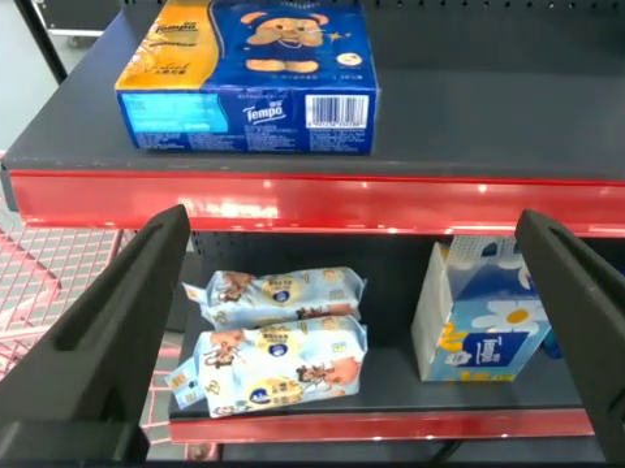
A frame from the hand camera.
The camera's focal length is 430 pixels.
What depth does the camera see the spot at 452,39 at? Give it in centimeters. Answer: 43.9 centimeters.
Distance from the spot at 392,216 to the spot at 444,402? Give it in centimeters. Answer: 41.6 centimeters.
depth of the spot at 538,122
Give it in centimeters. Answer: 32.8 centimeters.
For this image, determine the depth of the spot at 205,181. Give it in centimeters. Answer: 28.7 centimeters.
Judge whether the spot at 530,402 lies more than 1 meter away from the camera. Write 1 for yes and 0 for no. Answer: 0
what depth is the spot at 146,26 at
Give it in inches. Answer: 18.2 inches.
